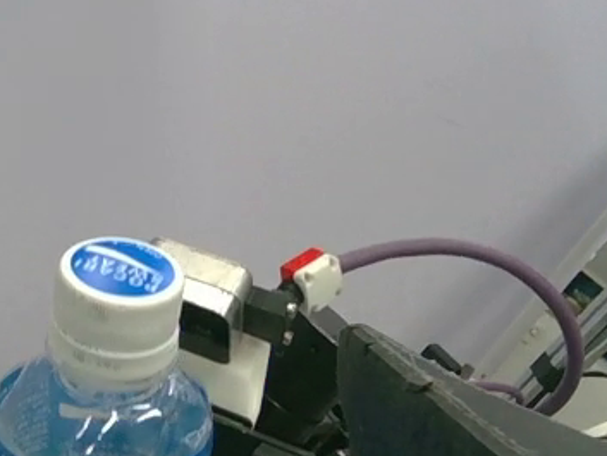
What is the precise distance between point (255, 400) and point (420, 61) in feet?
1.905

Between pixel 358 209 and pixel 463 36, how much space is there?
0.199 metres

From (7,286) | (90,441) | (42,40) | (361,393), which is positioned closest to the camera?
(361,393)

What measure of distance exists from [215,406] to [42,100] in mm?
550

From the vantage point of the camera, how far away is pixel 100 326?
0.155m

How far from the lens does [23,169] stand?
749 millimetres

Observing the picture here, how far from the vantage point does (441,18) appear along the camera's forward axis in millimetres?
786

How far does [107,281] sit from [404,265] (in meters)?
0.725

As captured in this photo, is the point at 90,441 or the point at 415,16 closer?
the point at 90,441

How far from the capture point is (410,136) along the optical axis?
0.819 m

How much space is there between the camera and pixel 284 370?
0.323 meters

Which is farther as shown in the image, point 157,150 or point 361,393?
point 157,150

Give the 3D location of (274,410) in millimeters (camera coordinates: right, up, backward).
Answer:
(-13, -77, -318)

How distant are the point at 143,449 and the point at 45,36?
0.640 m

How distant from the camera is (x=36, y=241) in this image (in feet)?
2.526

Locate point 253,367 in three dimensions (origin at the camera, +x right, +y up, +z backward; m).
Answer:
(-0.019, -0.052, -0.279)

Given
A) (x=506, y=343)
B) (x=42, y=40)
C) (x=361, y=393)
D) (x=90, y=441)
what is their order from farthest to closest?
(x=506, y=343) > (x=42, y=40) > (x=90, y=441) > (x=361, y=393)

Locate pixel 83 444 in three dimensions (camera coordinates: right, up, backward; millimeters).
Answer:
(-50, -50, -162)

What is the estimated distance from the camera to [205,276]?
270 mm

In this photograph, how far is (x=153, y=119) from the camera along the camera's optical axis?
754 millimetres

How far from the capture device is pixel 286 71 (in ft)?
2.530

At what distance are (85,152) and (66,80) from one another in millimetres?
76

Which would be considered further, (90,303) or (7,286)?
(7,286)
